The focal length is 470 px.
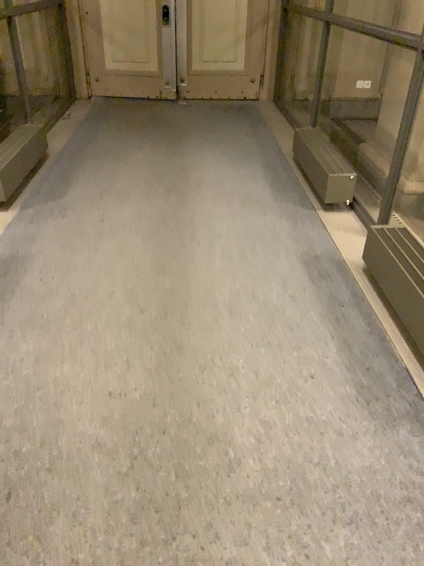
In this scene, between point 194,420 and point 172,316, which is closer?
point 194,420

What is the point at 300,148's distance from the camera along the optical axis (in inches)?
160

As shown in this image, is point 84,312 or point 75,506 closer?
point 75,506

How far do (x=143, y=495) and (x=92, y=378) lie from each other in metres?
0.58

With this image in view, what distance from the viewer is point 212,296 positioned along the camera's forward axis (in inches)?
96.5

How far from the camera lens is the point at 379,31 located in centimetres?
300

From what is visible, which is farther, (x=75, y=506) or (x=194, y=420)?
(x=194, y=420)

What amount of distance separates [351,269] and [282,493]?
152 cm

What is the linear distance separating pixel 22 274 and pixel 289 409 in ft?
5.43

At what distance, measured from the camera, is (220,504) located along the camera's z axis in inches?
58.5

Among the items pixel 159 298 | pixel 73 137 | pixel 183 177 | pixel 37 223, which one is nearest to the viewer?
pixel 159 298

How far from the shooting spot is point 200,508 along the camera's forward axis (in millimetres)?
1472

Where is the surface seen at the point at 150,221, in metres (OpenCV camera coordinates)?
(-0.42, -0.38, 3.19)

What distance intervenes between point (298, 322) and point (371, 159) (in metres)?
2.09

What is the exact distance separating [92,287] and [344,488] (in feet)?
5.16

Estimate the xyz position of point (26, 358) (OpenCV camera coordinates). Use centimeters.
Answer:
(-80, 35, 203)

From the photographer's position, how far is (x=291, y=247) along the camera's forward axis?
2.92 metres

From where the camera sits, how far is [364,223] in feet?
10.6

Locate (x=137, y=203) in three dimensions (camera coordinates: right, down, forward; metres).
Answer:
(-0.54, -0.54, 3.43)

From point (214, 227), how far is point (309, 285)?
33.6 inches

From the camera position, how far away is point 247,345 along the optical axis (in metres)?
2.13

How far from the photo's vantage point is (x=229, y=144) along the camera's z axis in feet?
15.5

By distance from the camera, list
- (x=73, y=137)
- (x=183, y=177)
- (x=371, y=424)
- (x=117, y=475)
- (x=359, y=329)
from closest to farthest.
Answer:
(x=117, y=475)
(x=371, y=424)
(x=359, y=329)
(x=183, y=177)
(x=73, y=137)
